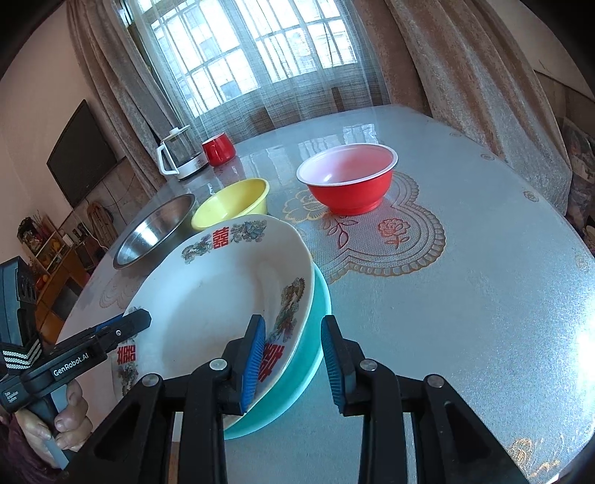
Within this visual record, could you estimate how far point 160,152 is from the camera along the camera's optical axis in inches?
23.12

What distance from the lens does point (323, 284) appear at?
0.176 meters

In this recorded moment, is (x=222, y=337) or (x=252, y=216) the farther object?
(x=252, y=216)

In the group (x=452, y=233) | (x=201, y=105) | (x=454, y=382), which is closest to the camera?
(x=454, y=382)

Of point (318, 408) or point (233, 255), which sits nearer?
point (318, 408)

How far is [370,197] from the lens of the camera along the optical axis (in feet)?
0.712

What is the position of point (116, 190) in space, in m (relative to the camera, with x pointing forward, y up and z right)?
(1.323, 0.542, -1.364)

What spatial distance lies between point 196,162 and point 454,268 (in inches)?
29.67

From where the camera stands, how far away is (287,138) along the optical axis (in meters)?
0.599

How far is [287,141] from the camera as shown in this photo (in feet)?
1.883

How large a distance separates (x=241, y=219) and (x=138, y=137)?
1.171 meters

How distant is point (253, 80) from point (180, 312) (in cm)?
120.0

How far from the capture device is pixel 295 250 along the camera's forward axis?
0.157 metres

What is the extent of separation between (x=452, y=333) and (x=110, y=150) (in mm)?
1847

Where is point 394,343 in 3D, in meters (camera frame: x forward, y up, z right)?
(0.138, -0.057, 0.069)

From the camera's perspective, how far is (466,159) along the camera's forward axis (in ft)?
0.849

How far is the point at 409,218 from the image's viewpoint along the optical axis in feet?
0.707

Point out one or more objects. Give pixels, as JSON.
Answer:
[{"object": "red bowl", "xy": [348, 179]}]
